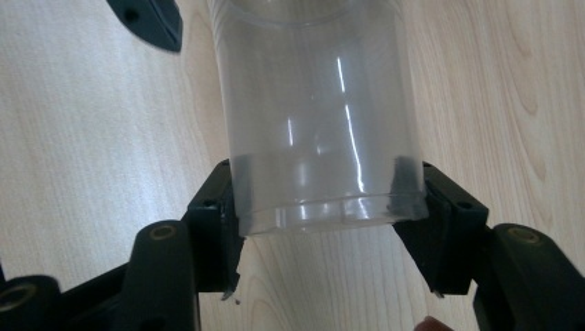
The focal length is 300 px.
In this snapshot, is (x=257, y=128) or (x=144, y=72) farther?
(x=144, y=72)

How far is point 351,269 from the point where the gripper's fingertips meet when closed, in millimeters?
109

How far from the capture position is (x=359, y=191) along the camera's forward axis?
0.073m

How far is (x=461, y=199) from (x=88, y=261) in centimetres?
18.7

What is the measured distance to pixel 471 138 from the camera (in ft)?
0.691

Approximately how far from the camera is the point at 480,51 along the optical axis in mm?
209

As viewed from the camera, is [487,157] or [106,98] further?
[487,157]

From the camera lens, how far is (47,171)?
161 millimetres

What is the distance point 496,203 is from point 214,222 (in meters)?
0.223

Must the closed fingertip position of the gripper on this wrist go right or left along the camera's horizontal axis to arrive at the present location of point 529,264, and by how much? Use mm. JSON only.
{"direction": "right", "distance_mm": 37}

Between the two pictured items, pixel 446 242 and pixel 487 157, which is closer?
pixel 446 242

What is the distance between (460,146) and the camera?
0.209 m

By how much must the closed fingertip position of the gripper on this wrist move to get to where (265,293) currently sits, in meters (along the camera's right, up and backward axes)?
(-0.025, -0.073, -0.074)

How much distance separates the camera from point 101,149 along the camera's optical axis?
16.5 centimetres

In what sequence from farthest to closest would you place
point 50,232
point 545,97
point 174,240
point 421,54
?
point 545,97, point 421,54, point 50,232, point 174,240

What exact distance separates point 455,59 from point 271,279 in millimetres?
192

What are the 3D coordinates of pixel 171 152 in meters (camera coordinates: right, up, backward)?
(-0.069, 0.007, -0.172)

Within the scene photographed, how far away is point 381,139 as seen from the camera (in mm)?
76

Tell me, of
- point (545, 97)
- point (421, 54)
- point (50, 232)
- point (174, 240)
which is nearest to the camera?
point (174, 240)

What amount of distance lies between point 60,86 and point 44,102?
0.038 feet

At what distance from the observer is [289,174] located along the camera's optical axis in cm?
7.4

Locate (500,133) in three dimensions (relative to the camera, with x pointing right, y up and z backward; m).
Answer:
(0.151, 0.023, -0.215)

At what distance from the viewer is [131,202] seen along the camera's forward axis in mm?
170

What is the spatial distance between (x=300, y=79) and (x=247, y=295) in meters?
0.153

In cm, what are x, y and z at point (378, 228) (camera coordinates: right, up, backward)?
(5.8, -4.2, -20.0)

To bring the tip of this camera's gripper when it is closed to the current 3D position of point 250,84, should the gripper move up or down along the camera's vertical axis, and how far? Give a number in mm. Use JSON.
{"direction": "up", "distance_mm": 27}

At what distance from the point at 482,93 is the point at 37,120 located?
0.276m
